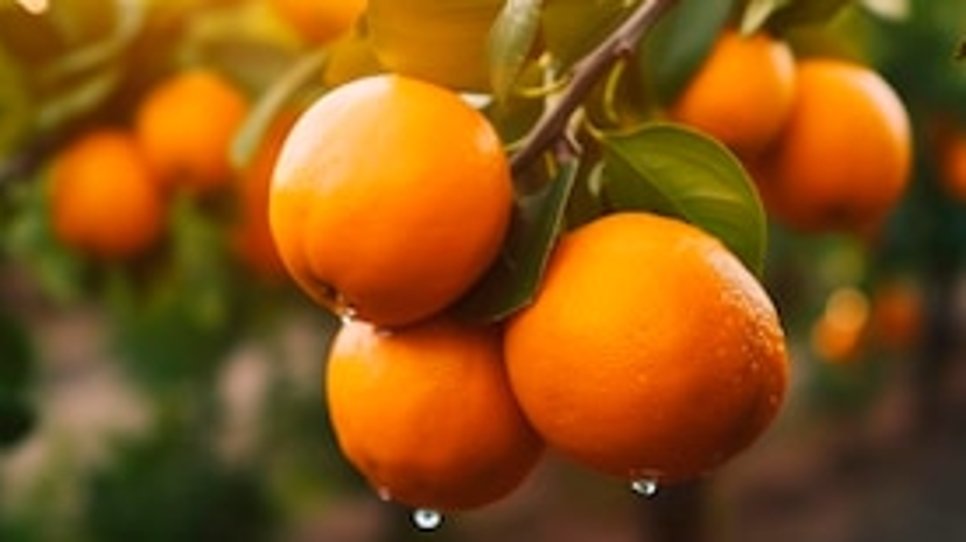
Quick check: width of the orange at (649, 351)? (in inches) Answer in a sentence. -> To fit around the orange at (649, 351), the fingers should spread 2.7 inches.
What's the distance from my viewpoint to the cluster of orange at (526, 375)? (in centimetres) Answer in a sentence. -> The cluster of orange at (526, 375) is at a depth of 46.9 centimetres.
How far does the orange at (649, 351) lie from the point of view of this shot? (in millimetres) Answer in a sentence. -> The range from the camera to the orange at (649, 351) is 451 millimetres.
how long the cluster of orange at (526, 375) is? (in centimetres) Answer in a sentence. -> A ruler laid along the cluster of orange at (526, 375) would read about 14.3 centimetres.
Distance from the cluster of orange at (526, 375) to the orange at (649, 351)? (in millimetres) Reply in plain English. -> Straight-line distance, the orange at (649, 351) to the cluster of orange at (526, 375): 37 millimetres.
